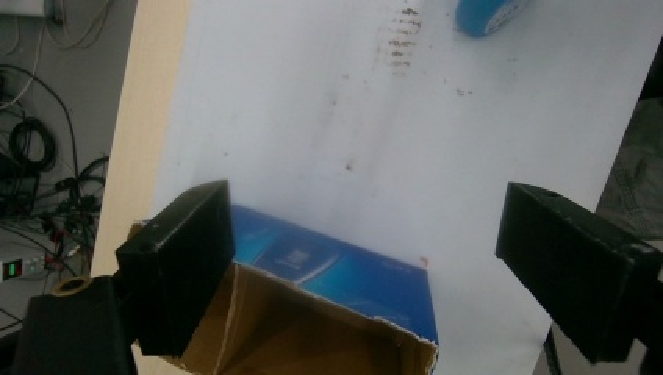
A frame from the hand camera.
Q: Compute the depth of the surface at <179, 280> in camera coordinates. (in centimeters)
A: 7.2
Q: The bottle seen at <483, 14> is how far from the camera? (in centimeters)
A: 29.9
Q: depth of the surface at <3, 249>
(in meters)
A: 1.315
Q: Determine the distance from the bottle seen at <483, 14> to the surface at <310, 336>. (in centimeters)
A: 35.1
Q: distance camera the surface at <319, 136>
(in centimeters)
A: 39.5
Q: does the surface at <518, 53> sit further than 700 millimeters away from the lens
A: no
